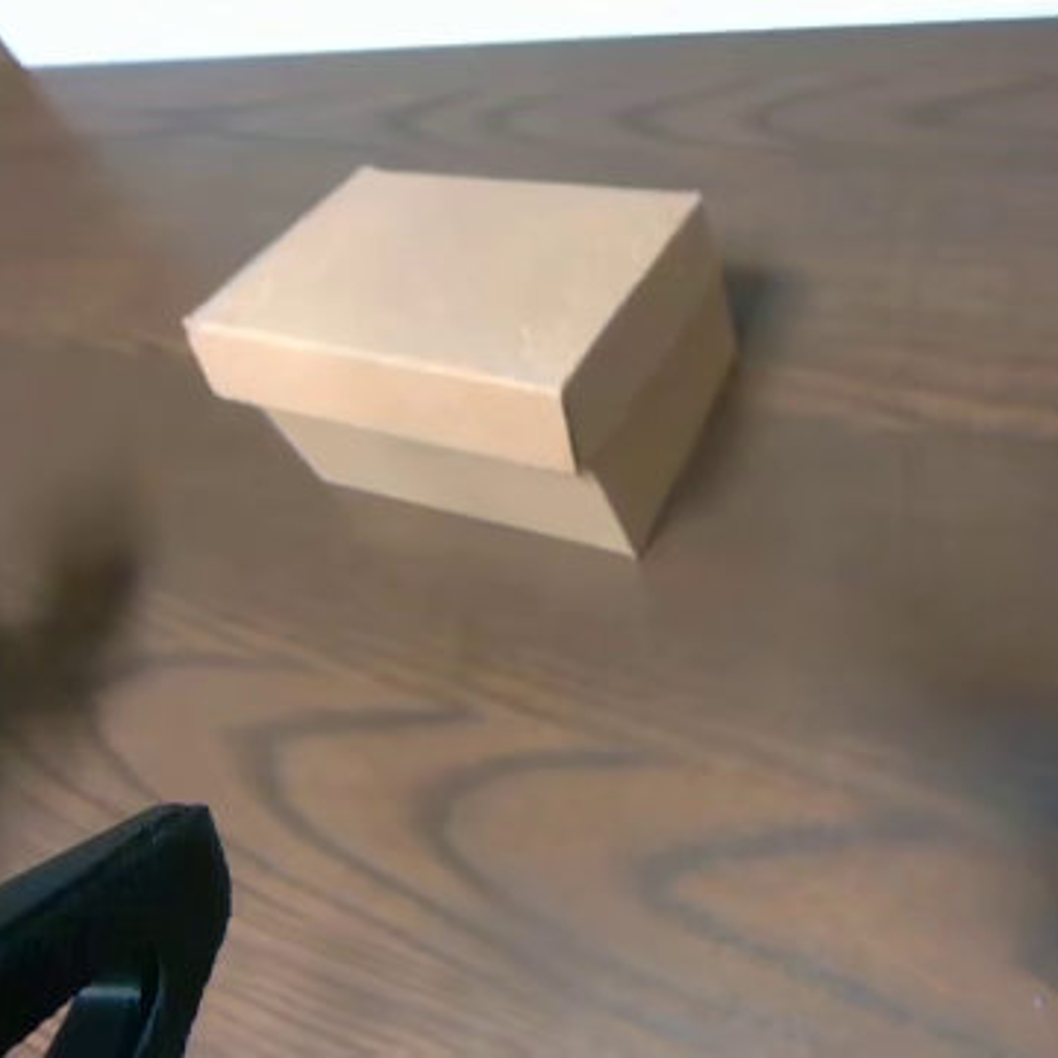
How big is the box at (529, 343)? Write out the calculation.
Real size: about 22.4 cm
Edge pixels: (240, 274), (714, 387)
Size in the image = sqrt((714 - 240)^2 + (387 - 274)^2) = 487 px
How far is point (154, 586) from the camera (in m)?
0.496
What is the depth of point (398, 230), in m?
0.441
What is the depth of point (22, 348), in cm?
65.4
